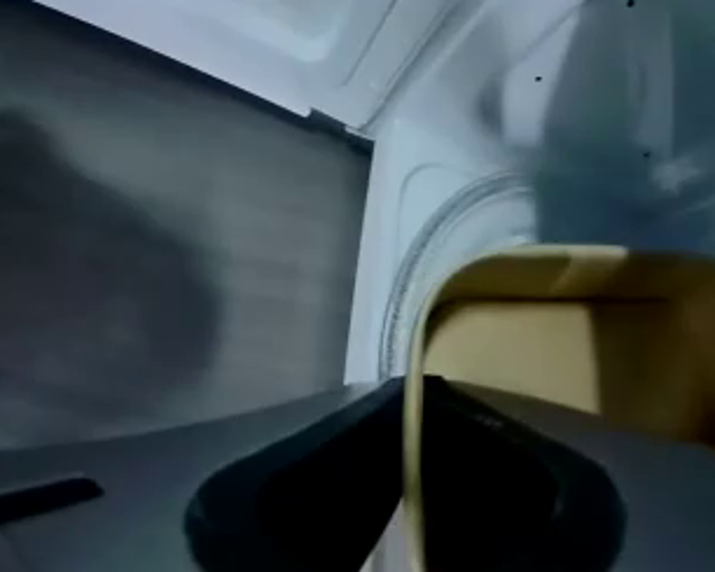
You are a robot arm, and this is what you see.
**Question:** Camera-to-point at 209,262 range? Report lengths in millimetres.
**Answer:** 178

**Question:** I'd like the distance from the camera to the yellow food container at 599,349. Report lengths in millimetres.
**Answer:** 135

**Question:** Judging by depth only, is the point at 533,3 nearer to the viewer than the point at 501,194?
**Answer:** Yes.

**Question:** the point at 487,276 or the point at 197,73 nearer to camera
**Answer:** point at 487,276

